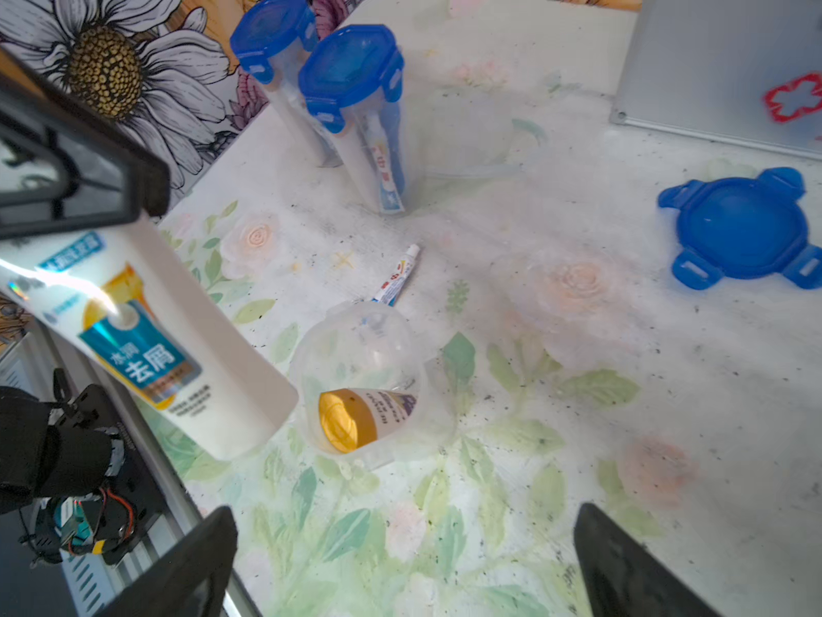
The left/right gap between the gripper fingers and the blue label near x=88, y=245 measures 82 millimetres left.
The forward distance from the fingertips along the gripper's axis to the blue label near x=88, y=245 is 25 millimetres.
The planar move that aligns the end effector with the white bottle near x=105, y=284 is 81 millimetres left and 55 millimetres up.
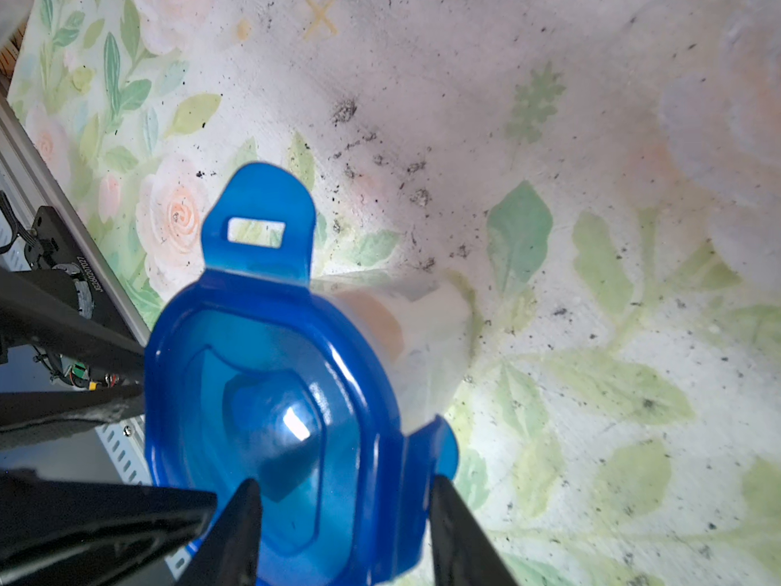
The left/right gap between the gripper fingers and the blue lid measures 21 millimetres left.
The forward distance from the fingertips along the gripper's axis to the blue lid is 21 millimetres.
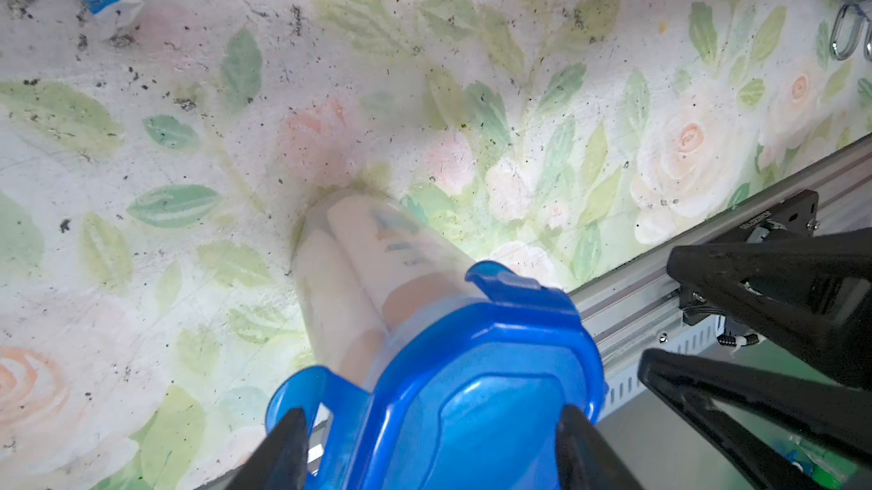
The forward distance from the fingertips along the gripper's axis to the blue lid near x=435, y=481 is 8 millimetres.
